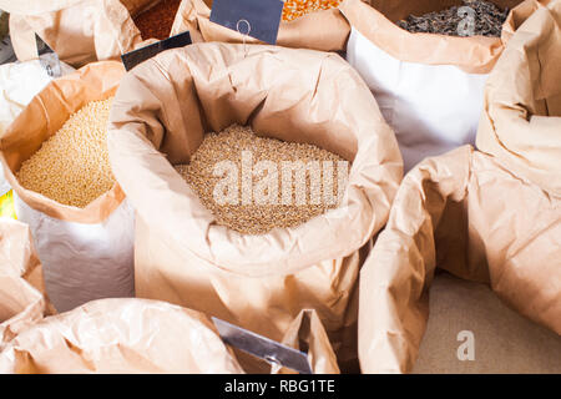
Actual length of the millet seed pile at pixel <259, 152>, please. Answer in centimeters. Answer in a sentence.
The actual length of the millet seed pile at pixel <259, 152> is close to 23.9 centimeters.
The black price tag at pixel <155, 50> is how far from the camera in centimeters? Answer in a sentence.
Along the camera's viewing axis, the black price tag at pixel <155, 50> is 112.6 centimeters out.
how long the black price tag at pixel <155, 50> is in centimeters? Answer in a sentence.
Along its longest axis, the black price tag at pixel <155, 50> measures 10.4 centimeters.
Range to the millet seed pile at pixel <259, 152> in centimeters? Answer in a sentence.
Relative to the camera, the millet seed pile at pixel <259, 152> sits at a depth of 114.5 centimeters.
